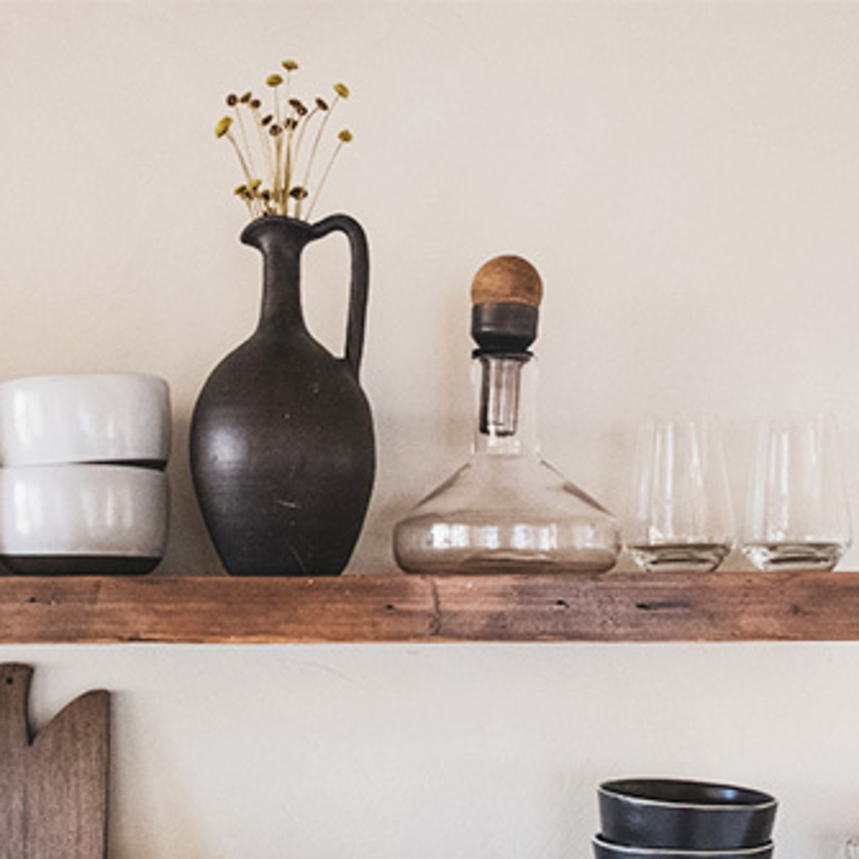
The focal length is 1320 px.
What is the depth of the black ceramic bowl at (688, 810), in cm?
104.5
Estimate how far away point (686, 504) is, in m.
1.131
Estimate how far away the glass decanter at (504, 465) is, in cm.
112.0
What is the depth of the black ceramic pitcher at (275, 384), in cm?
108.1
